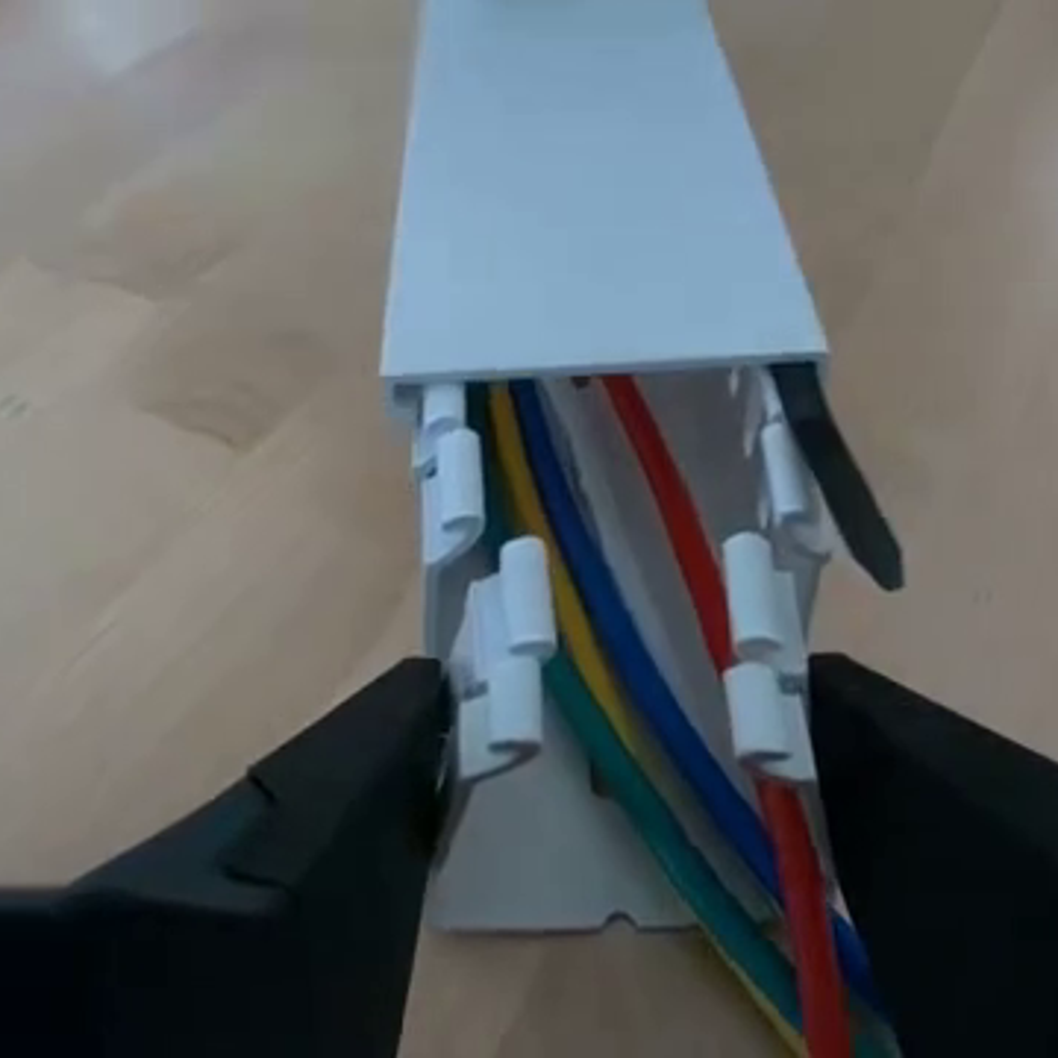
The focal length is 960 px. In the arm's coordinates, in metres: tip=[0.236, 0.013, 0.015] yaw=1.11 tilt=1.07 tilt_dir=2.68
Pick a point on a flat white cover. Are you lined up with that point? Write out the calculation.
Flat white cover: at (589, 192)
Spot straight below the gripper: (639, 703)
Gap right in the picture: about -0.006 m
Gap up in the picture: about 0.051 m
Picture right, in the arm's axes = (cos(yaw), sin(yaw)) = (cos(1.11), sin(1.11)) = (0.445, 0.896)
Picture up, in the arm's axes = (-sin(yaw), cos(yaw)) = (-0.896, 0.445)
Move = gap right * picture right + gap up * picture up = -0.006 * (0.445, 0.896) + 0.051 * (-0.896, 0.445) = (-0.048, 0.017) m
New position = tip + move = (0.236, 0.013) + (-0.048, 0.017) = (0.188, 0.030) m
Distance to move = sqrt((-0.048)^2 + 0.017^2) = 0.051 m
Lined up (within 0.02 m)? 0.051 >= 0.02, so no
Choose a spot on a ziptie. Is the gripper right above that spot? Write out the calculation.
Ziptie: at (847, 492)
Spot straight below the gripper: (639, 703)
Gap right in the picture: about 0.020 m
Gap up in the picture: about 0.008 m
Picture right, in the arm's axes = (cos(yaw), sin(yaw)) = (cos(1.11), sin(1.11)) = (0.445, 0.896)
Picture up, in the arm's axes = (-sin(yaw), cos(yaw)) = (-0.896, 0.445)
Move = gap right * picture right + gap up * picture up = 0.020 * (0.445, 0.896) + 0.008 * (-0.896, 0.445) = (0.002, 0.021) m
New position = tip + move = (0.236, 0.013) + (0.002, 0.021) = (0.238, 0.034) m
Distance to move = sqrt(0.002^2 + 0.021^2) = 0.021 m
Lined up (within 0.02 m)? 0.021 >= 0.02, so no
